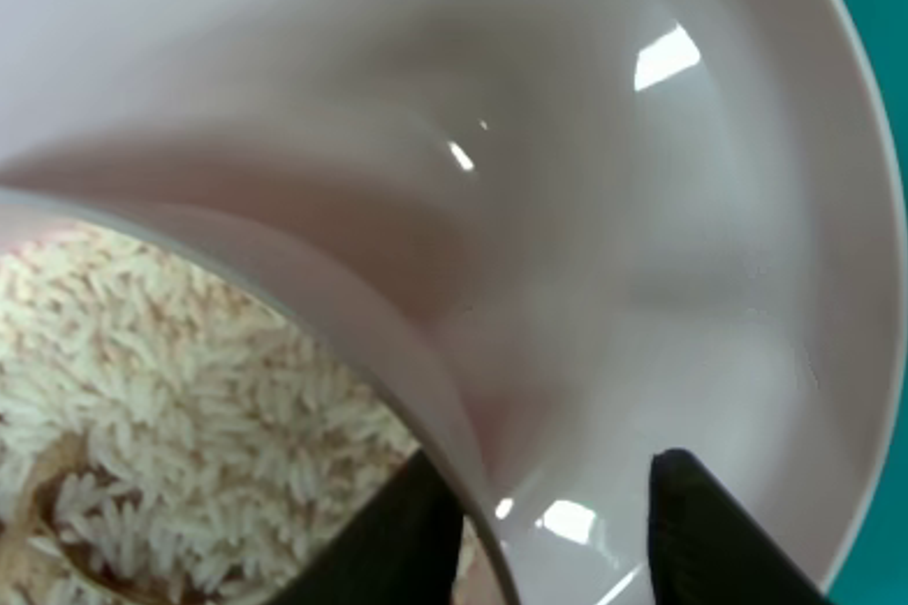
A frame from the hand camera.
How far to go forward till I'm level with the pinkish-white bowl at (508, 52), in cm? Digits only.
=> 4.4
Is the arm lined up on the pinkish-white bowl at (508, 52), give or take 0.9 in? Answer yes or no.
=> No.
